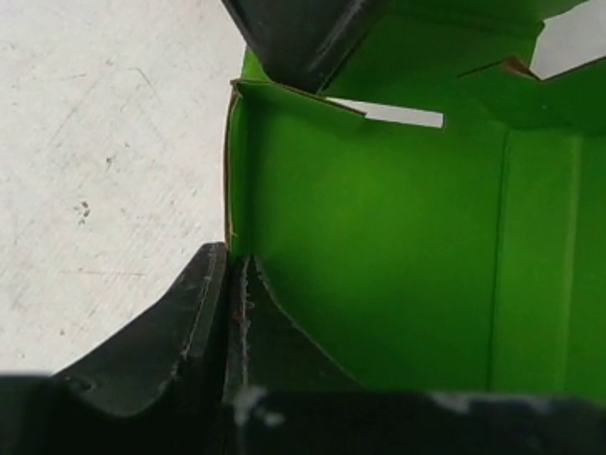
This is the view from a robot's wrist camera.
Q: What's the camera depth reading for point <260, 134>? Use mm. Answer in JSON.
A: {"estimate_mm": 156}
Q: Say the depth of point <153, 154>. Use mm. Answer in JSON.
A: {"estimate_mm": 292}
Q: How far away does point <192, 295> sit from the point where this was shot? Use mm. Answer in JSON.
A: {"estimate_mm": 110}
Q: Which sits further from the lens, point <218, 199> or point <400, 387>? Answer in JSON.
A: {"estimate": "point <218, 199>"}
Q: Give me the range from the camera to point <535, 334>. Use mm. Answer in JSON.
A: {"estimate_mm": 165}
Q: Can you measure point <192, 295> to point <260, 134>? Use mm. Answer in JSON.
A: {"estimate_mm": 58}
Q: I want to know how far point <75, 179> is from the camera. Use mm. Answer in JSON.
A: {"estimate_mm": 307}
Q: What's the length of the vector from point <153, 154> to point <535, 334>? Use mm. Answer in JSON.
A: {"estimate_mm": 187}
